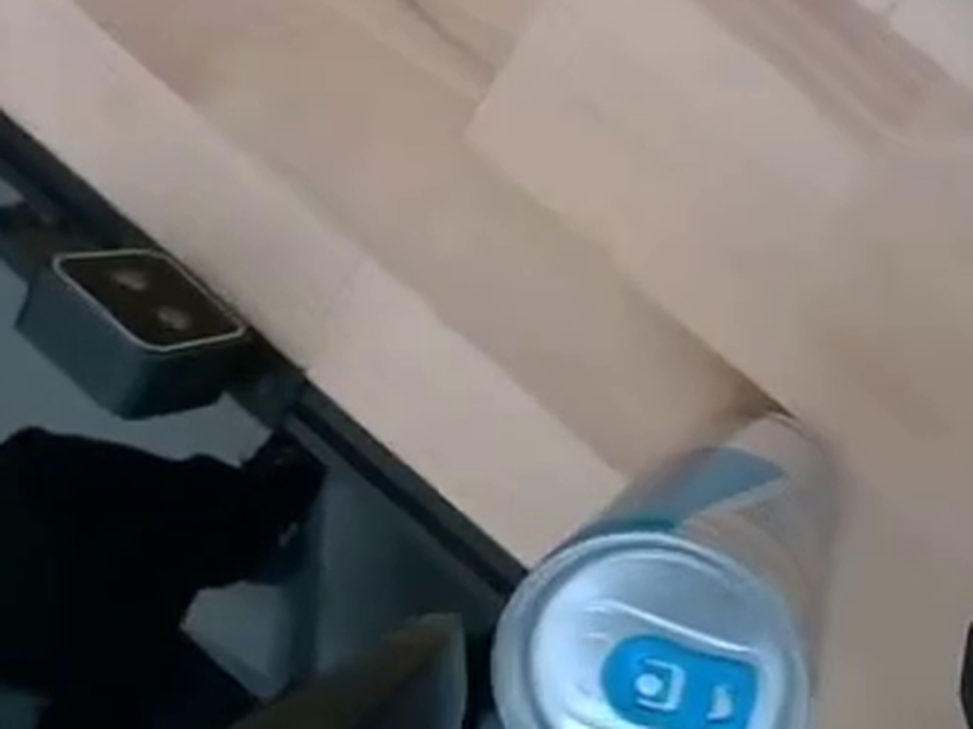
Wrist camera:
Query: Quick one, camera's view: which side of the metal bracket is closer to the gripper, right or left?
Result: right
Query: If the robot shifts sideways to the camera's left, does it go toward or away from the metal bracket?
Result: toward
